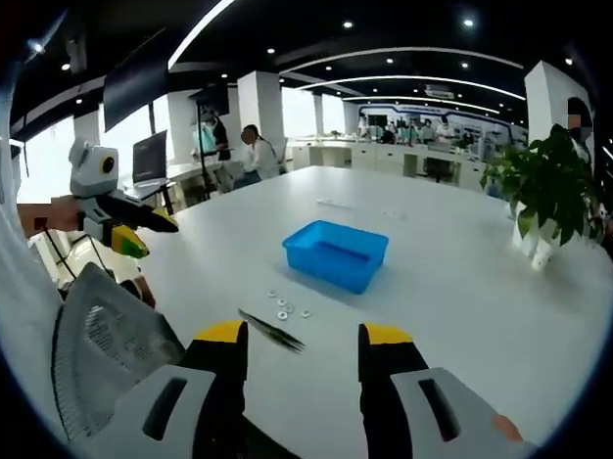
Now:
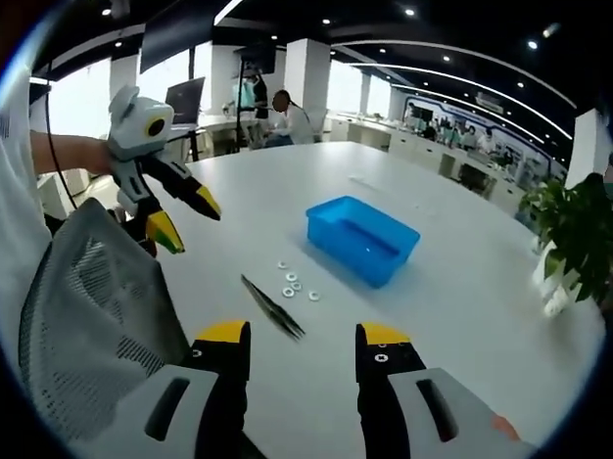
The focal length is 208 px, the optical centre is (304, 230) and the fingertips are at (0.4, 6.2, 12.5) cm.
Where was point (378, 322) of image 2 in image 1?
[375, 322]
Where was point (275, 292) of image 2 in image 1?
[271, 317]
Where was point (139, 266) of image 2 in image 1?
[144, 318]
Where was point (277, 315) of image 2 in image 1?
[277, 335]
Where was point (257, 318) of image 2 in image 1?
[259, 342]
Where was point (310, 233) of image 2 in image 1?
[290, 260]
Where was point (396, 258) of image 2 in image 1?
[370, 264]
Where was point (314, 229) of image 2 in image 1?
[293, 256]
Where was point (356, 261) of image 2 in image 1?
[336, 275]
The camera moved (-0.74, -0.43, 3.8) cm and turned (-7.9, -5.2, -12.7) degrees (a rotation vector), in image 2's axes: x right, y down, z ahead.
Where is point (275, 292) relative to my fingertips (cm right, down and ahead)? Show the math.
Match in image 1: (271, 317)
Lens distortion: too large to triangulate
Estimated depth ~ 26.1 cm
Right of the camera ~ -3.7 cm
Down from the camera ~ 8.0 cm
From the fingertips = (right, down, depth) - fingertips = (-3.7, 8.0, 26.1) - (0.4, 6.2, 12.5) = (-4.1, 1.8, 13.6) cm
If I closed now, would that point be between the fingertips? no
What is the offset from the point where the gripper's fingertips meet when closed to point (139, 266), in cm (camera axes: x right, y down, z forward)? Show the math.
Match in image 1: (144, 318)
Lens distortion: too large to triangulate
Estimated depth ~ 22.5 cm
Right of the camera ~ -23.6 cm
Down from the camera ~ 5.1 cm
From the fingertips = (right, down, depth) - fingertips = (-23.6, 5.1, 22.5) - (0.4, 6.2, 12.5) = (-24.0, -1.1, 10.0) cm
If I closed now, would that point be between the fingertips? no
